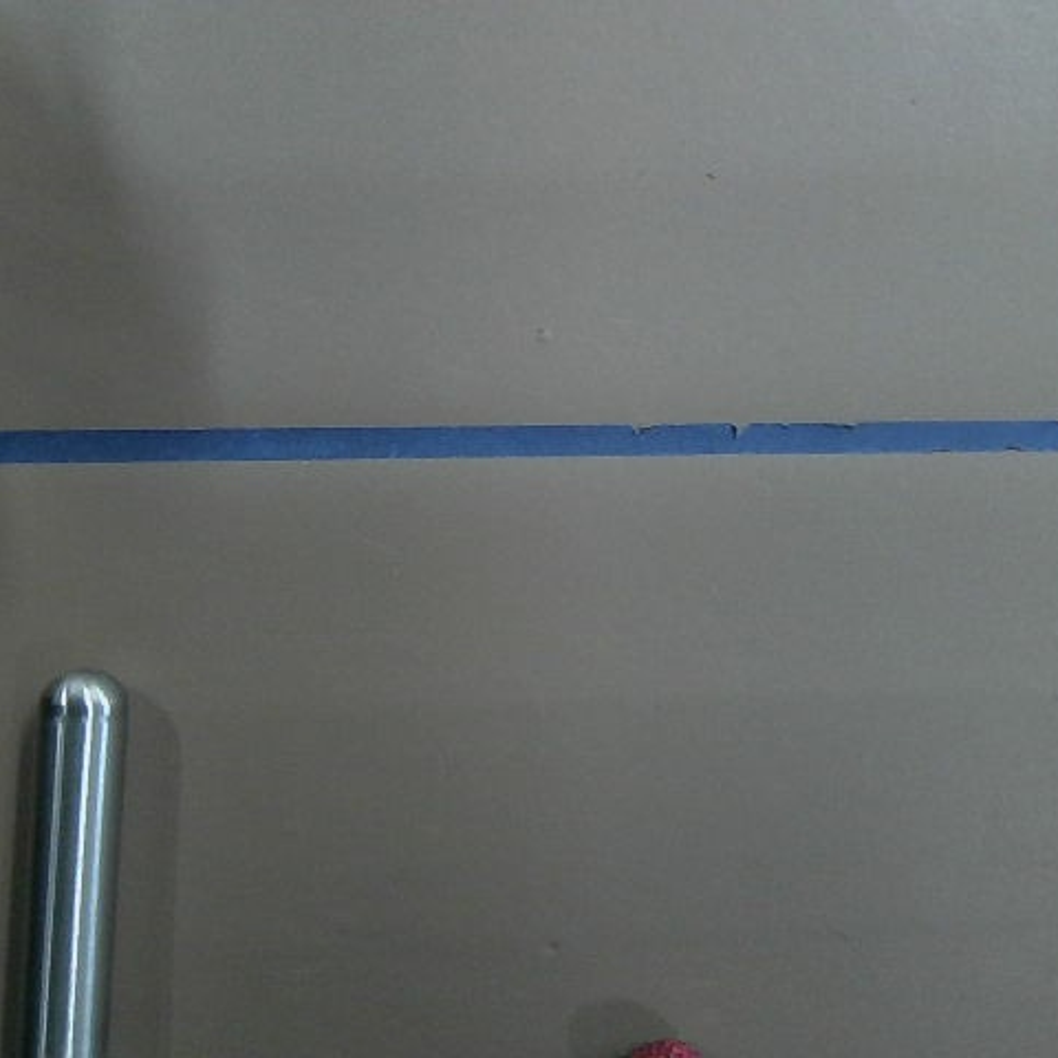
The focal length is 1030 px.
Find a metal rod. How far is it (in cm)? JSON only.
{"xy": [84, 706], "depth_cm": 29.5}
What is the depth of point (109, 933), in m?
0.303
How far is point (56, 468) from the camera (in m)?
0.310
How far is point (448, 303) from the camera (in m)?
0.315
